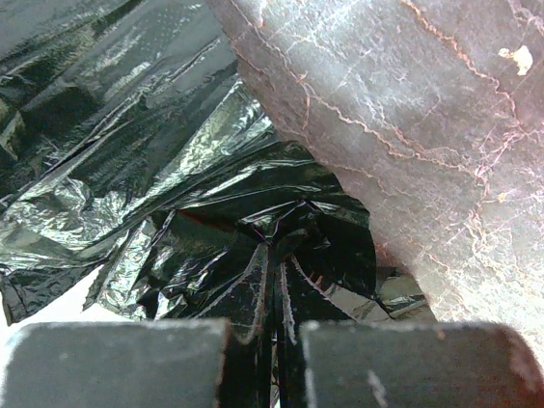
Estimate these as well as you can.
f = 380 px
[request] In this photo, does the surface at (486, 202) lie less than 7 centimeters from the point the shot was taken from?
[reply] No.
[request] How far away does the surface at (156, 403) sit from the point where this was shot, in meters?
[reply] 0.030 meters.
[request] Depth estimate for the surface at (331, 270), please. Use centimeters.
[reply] 15.1 centimeters.
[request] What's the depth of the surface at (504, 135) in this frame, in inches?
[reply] 4.8 inches.
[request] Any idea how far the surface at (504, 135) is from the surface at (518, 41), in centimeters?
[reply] 2.8 centimeters.
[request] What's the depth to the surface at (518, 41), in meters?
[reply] 0.108 meters.
